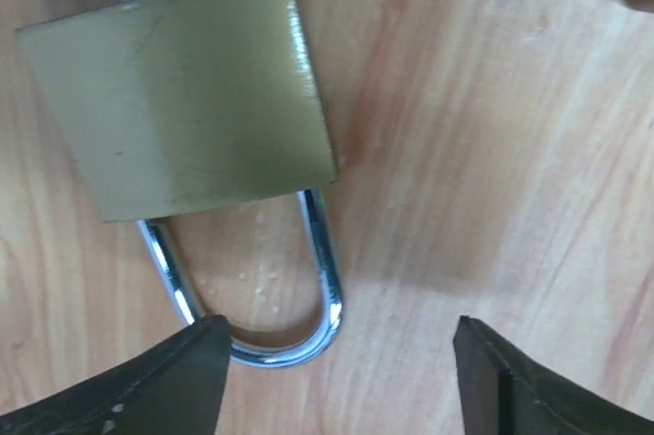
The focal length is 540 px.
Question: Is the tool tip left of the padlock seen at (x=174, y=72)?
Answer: no

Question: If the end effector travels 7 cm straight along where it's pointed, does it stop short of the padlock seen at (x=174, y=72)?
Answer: no

